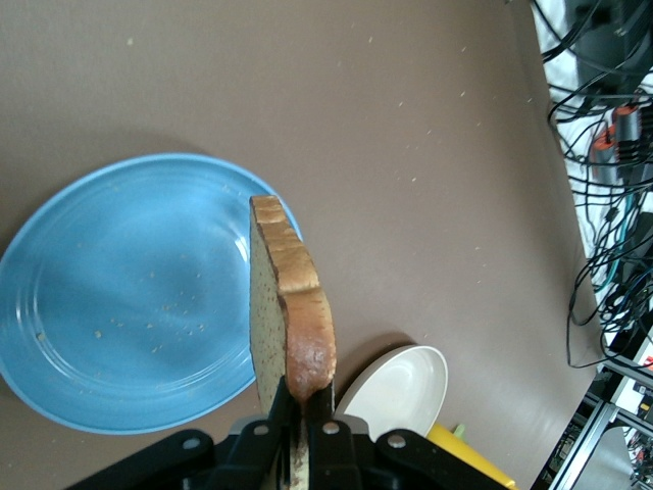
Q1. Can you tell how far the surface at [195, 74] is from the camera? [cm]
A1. 25.2

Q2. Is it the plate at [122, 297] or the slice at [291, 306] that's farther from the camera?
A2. plate

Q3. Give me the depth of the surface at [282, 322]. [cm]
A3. 13.5

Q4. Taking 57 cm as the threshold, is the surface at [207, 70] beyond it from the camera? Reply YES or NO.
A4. NO

